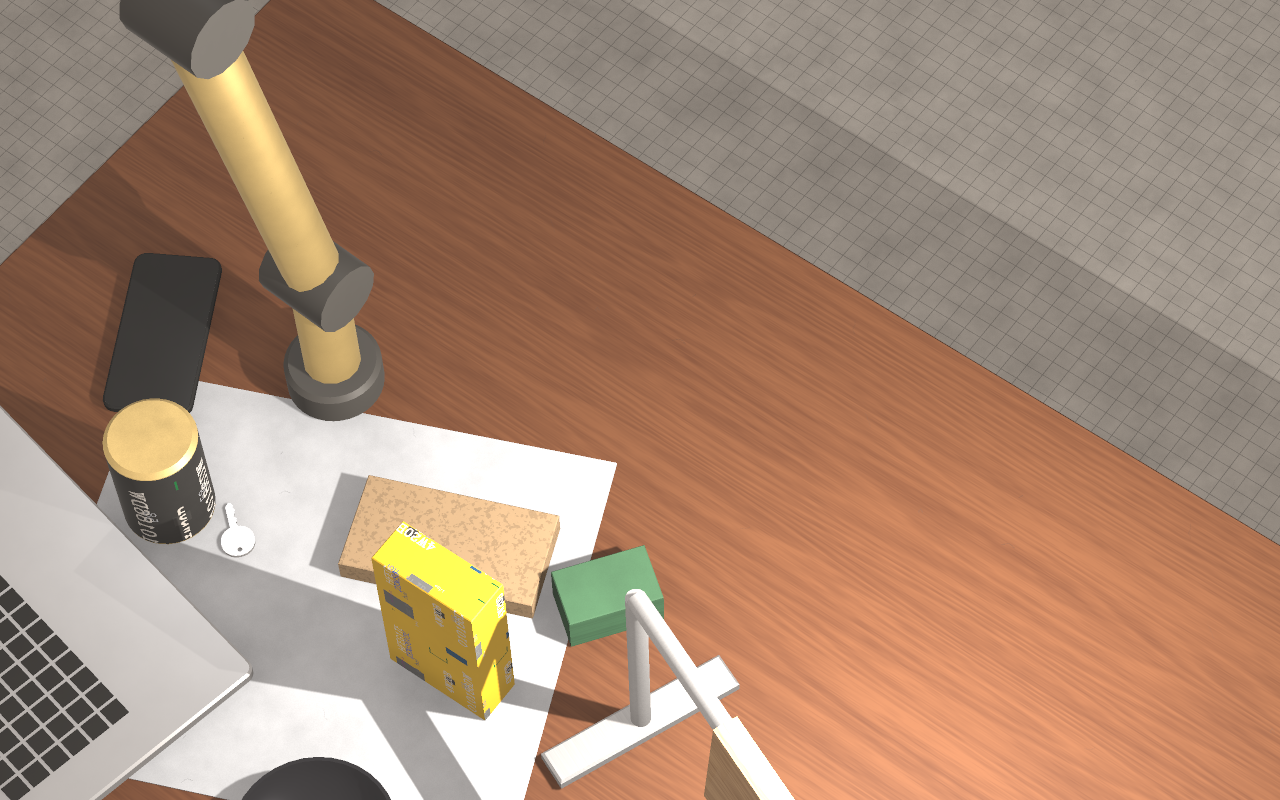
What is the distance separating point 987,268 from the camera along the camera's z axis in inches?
137.58

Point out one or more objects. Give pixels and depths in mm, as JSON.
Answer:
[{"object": "block", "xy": [603, 593], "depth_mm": 2427}, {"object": "phone", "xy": [163, 330], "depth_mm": 2596}]

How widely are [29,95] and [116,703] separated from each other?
139.8 centimetres

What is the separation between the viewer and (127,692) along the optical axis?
7.937 ft

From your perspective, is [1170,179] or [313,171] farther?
[1170,179]

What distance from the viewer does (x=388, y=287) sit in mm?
2626

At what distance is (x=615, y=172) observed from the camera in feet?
8.803

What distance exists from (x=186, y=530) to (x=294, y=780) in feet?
0.777

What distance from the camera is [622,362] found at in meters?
2.583

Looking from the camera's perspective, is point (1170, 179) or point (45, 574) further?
point (1170, 179)

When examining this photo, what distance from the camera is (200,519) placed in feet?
8.167

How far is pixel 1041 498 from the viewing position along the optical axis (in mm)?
2509

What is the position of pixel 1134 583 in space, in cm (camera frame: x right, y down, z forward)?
(39.0, 14.5, 246.8)

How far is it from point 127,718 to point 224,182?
51.4 centimetres

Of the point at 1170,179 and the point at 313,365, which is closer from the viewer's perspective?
the point at 313,365

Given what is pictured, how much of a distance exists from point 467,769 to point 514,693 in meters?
0.073

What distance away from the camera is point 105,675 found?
2427 mm

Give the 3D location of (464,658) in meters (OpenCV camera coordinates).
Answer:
(-0.131, 0.193, 2.338)
